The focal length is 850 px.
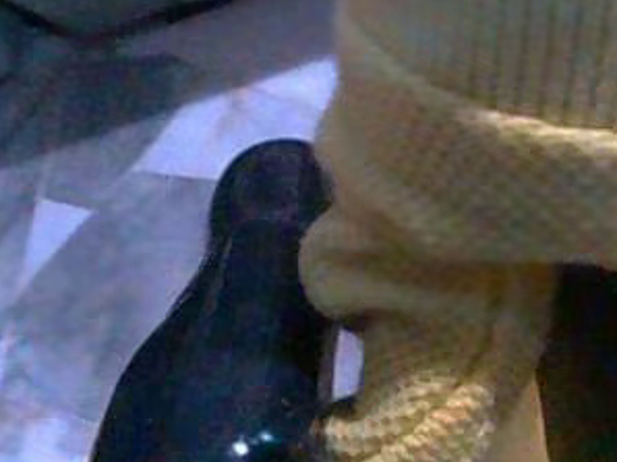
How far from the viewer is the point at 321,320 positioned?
66 mm

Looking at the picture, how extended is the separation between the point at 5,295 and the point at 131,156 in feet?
0.73

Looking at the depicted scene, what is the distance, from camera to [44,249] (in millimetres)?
1037

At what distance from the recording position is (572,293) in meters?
0.07

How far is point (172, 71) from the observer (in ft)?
3.41

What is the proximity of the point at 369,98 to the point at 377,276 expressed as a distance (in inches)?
0.54

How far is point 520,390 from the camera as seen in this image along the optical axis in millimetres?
69

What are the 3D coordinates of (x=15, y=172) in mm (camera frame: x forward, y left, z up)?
(1109, 379, 77)

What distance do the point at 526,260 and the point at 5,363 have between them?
40.06 inches

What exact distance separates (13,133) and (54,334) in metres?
0.31

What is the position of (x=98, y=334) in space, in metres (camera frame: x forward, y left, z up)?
(0.957, 0.231, -0.112)

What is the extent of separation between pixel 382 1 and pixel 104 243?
0.97 meters

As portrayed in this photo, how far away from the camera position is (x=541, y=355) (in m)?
0.07

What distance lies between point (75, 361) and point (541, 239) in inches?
37.32

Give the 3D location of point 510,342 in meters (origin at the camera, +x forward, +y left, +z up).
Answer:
(0.065, -0.016, -0.009)

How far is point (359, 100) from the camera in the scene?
61 mm

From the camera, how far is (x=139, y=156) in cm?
102.3

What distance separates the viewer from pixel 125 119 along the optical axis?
1.05 meters
